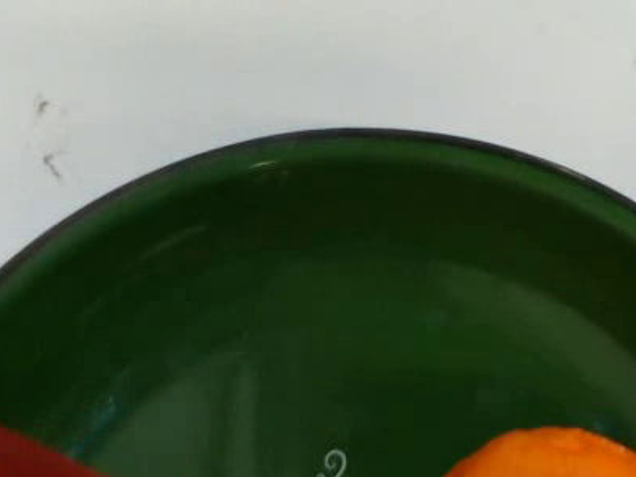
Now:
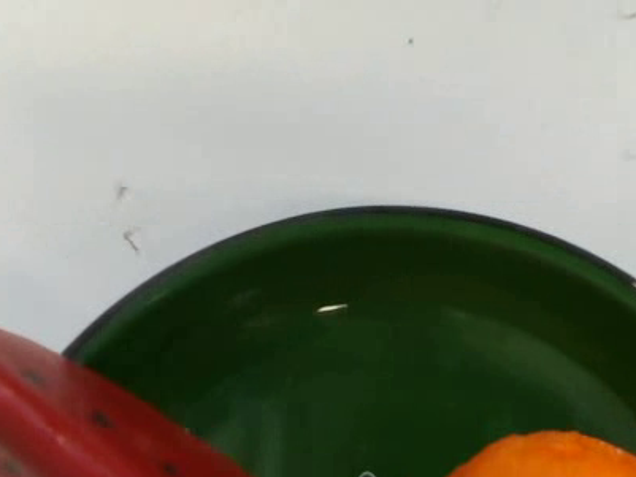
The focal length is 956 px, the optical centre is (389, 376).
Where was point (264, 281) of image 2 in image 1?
[212, 219]
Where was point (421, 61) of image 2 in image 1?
out of view
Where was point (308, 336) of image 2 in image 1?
[267, 285]
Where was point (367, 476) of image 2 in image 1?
[335, 455]
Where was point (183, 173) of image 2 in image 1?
[113, 89]
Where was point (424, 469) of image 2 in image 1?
[406, 441]
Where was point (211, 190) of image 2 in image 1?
[148, 110]
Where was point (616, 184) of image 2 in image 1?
[626, 102]
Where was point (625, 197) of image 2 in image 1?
out of view
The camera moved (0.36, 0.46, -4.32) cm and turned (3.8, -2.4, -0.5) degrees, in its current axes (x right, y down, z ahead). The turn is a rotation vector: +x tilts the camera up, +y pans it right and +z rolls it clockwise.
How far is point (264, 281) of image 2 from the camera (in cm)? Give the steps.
Match in image 1: (212, 219)
Lens distortion: small
With the camera's turn undone = (212, 219) rotated by (-3.8, 2.4, 0.5) degrees = (256, 283)
Parallax in x = 256 - 264 = -8 px, too small to triangulate
Depth ~ 28.6 cm
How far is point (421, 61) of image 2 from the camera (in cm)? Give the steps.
Match in image 1: out of view, so can't triangulate
Depth ~ 33.1 cm
